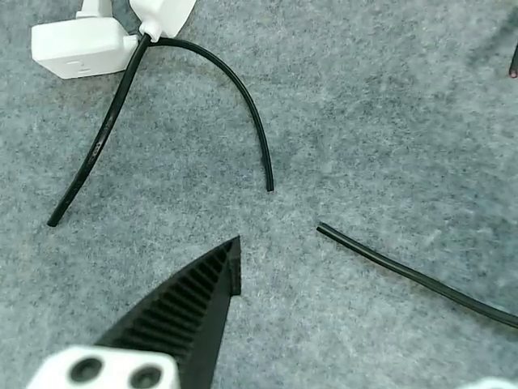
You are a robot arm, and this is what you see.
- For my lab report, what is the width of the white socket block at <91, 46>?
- The span of the white socket block at <91, 46> from edge to edge is 31 mm.
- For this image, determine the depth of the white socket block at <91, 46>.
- Seen from the camera, the white socket block at <91, 46> lies at a depth of 193 mm.
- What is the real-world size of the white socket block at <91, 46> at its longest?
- Physically, the white socket block at <91, 46> is about 56 mm in length.
